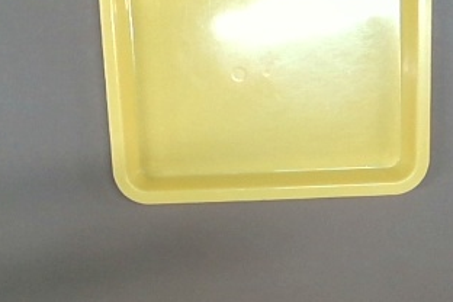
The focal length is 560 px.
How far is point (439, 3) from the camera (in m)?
0.58
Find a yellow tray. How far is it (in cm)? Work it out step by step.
Location: (266, 61)
Opposite edges: (106, 74), (428, 62)
Size in pixels = √((428 − 106)² + (74 − 62)²) = 322 px
Real size ≈ 33.0 cm
Distance = focal length × real size ÷ size in pixels = 560 × 33.0 ÷ 322 = 57.4 cm
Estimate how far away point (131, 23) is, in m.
0.59
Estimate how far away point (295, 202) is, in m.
0.62
